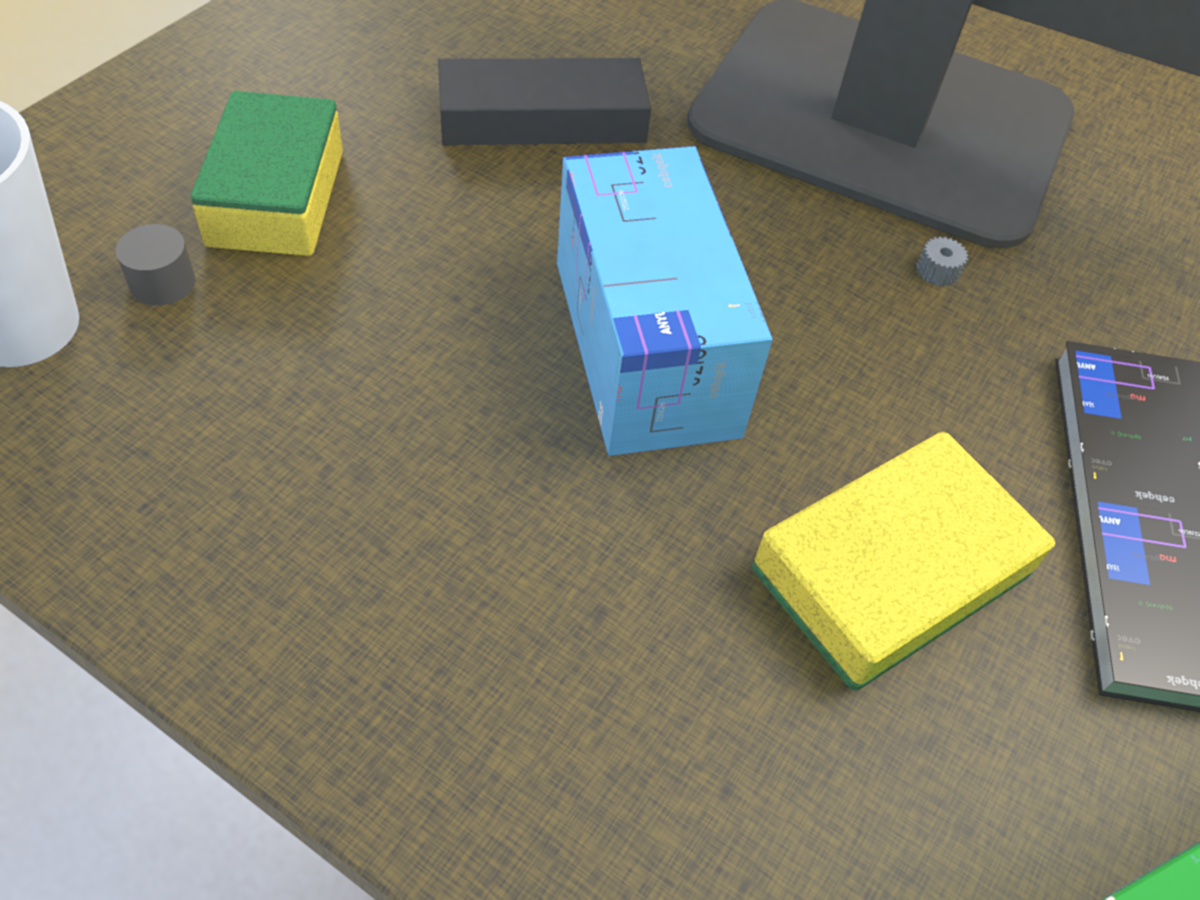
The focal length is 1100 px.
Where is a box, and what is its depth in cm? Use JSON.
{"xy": [658, 300], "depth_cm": 49.6}
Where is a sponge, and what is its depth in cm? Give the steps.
Position in the image: (268, 173)
Edges: (202, 166), (333, 178)
Span in the image = √((333 - 202)² + (178 - 166)²) = 132 px
Physical span ≈ 7.0 cm
Distance = focal length · physical span / span in the image = 1100 · 7.0 / 132 = 58.3 cm
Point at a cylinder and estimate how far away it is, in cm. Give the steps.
Position in the image: (155, 264)
Edges: (143, 226), (168, 303)
Span in the image = √((168 - 143)² + (303 - 226)²) = 81 px
Physical span ≈ 4.1 cm
Distance = focal length · physical span / span in the image = 1100 · 4.1 / 81 = 55.7 cm
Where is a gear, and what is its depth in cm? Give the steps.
Position in the image: (942, 261)
Edges: (931, 282), (952, 241)
Span in the image = √((952 - 931)² + (282 - 241)²) = 46 px
Physical span ≈ 2.6 cm
Distance = focal length · physical span / span in the image = 1100 · 2.6 / 46 = 62.2 cm
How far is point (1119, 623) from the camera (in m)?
0.48
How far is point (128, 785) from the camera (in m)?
1.14
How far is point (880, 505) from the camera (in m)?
0.49
